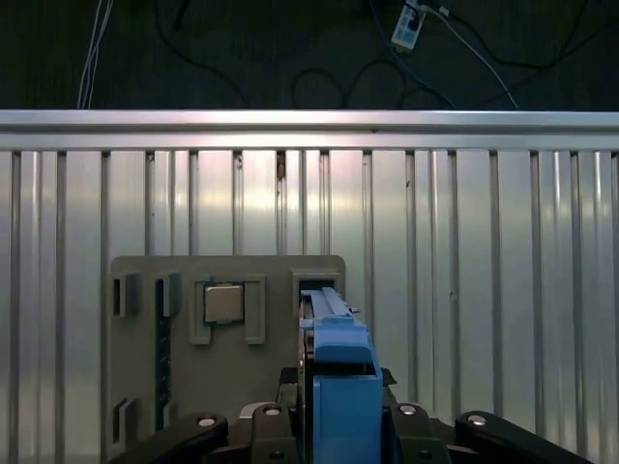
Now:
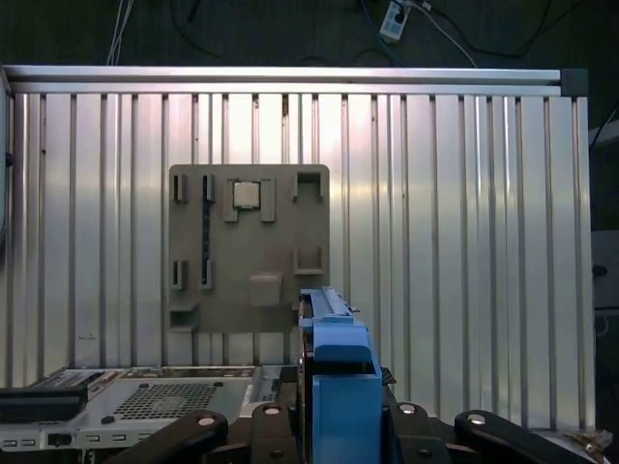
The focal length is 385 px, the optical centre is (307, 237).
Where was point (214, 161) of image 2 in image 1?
[177, 250]
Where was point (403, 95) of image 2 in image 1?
[451, 150]
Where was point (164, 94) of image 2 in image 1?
[105, 150]
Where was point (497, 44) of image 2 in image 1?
[523, 54]
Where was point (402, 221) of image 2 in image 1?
[451, 334]
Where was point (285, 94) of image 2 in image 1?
[281, 149]
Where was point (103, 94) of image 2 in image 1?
[16, 151]
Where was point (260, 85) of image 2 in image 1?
[245, 136]
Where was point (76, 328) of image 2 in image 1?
out of view
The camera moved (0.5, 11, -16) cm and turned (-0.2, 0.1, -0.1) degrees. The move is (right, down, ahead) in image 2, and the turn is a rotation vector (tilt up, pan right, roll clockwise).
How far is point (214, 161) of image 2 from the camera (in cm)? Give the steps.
Match in image 1: (177, 250)
Lens distortion: small
Corrected for the turn = (177, 250) rotated by (0.2, -0.1, 0.1) degrees = (176, 248)
Disparity in y = 248 − 161 = 87 px
Pixels from centre = 248 − 237 = 11 px
Depth = (focal length × move down − pixels from centre × move ahead) ÷ disparity = (385 × 11 − 11 × (-16)) ÷ 87 = (4235 − (-176)) ÷ 87 = 4411 ÷ 87 = 50.7 cm
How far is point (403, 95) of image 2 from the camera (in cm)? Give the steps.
Match in image 1: (451, 150)
Lens distortion: small
Corrected for the turn = (451, 150) rotated by (0.2, -0.1, 0.1) degrees = (451, 149)
Disparity in y = 149 − 95 = 54 px
Pixels from centre = 149 − 237 = -88 px
Depth = (focal length × move down − pixels from centre × move ahead) ÷ disparity = (385 × 11 − (-88) × (-16)) ÷ 54 = (4235 − 1408) ÷ 54 = 2827 ÷ 54 = 52.4 cm
